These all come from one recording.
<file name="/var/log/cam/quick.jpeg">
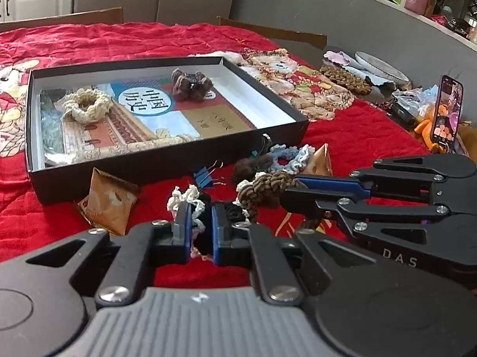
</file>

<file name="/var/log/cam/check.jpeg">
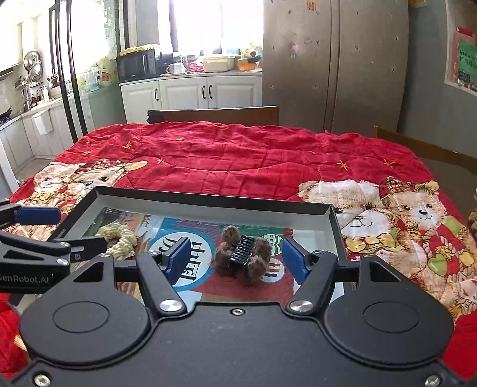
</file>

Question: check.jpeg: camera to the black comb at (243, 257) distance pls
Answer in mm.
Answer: 187

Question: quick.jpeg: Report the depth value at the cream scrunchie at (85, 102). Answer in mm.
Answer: 355

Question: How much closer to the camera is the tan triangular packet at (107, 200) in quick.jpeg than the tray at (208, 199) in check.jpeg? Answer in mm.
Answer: 44

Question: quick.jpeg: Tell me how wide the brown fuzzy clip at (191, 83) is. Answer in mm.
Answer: 56

